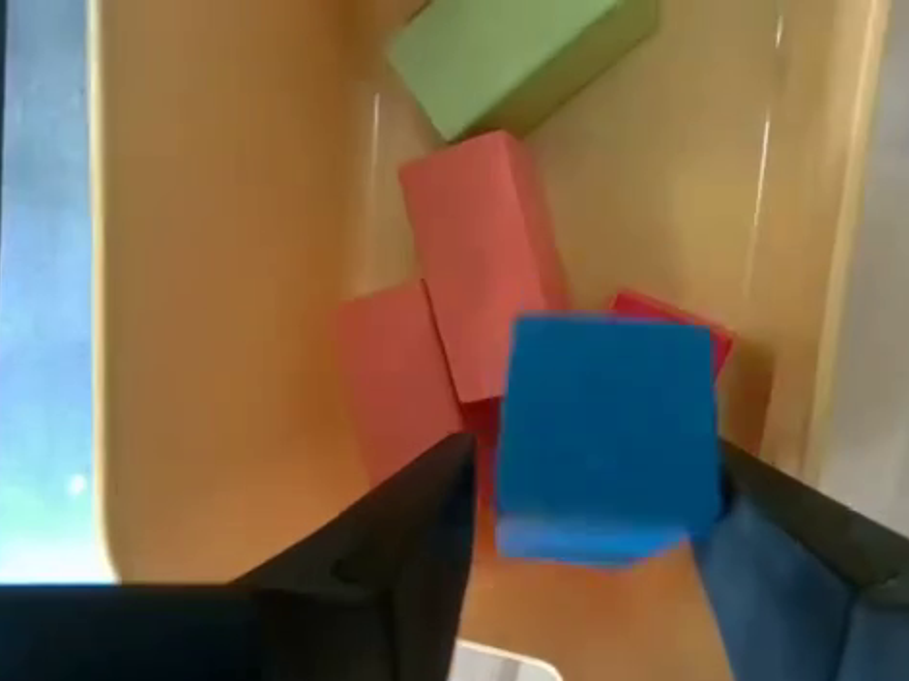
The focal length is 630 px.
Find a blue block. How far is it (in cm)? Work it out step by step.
Location: (608, 445)
Edges: (499, 441), (716, 441)
Apparent size = 716 − 499 = 217 px
Actual size ≈ 2.9 cm
Distance from the camera = focal length × actual size / apparent size = 630 × 2.9 / 217 = 8.4 cm
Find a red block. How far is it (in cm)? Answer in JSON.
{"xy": [401, 395], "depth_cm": 15.7}
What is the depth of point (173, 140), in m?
0.126
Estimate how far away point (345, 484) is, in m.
0.168
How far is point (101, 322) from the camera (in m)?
0.118
